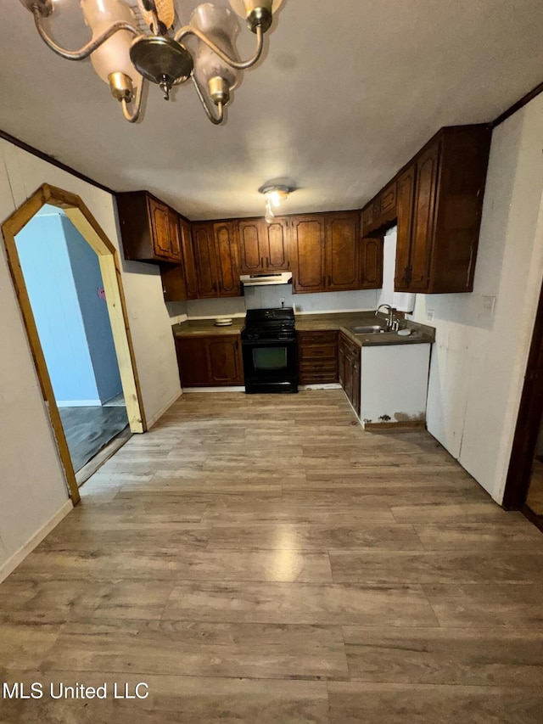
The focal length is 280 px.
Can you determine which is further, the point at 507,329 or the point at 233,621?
the point at 507,329

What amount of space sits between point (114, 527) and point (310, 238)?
3760 millimetres

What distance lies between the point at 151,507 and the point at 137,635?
0.81 metres

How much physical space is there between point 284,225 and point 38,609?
415cm

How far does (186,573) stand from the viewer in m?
1.52

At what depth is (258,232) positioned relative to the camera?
12.8 ft

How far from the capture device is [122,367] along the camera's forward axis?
296 cm

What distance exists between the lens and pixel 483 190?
1887 millimetres

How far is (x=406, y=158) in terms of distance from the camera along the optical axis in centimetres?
224

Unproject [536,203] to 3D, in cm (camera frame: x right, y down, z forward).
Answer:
(140, -83, 150)

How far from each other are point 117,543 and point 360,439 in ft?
6.76

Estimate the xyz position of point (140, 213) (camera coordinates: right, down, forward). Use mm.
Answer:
(-1294, -1466, 2811)

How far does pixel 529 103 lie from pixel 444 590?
2.54 metres

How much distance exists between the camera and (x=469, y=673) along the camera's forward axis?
1.09 meters

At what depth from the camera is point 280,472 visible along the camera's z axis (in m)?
2.30

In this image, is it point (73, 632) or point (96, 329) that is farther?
point (96, 329)

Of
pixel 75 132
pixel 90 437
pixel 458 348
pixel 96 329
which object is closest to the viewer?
pixel 75 132

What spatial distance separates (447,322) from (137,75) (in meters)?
2.45

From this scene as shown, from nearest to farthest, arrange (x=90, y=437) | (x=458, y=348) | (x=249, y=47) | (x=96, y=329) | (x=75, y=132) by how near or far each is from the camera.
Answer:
(x=249, y=47), (x=75, y=132), (x=458, y=348), (x=90, y=437), (x=96, y=329)

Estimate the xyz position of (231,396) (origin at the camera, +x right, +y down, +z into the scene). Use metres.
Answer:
(-0.56, 0.48, 3.97)

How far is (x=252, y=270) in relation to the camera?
404 cm

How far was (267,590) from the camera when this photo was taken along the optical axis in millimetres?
1412
